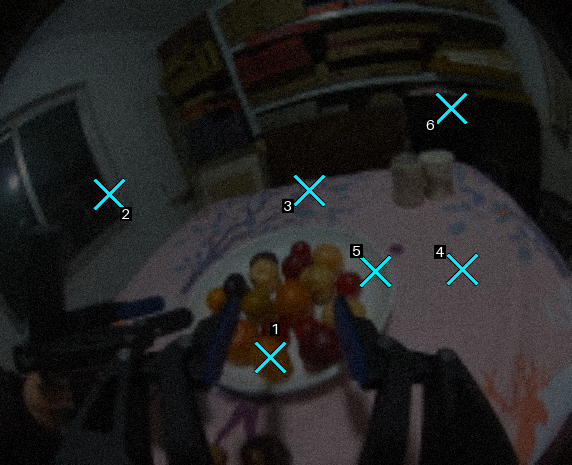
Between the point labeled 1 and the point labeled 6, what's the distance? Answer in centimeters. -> 128
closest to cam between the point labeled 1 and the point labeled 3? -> point labeled 1
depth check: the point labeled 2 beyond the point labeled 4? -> Yes
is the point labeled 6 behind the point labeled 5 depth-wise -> Yes
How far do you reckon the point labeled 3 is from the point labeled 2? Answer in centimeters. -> 134
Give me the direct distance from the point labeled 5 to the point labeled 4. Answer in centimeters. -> 12
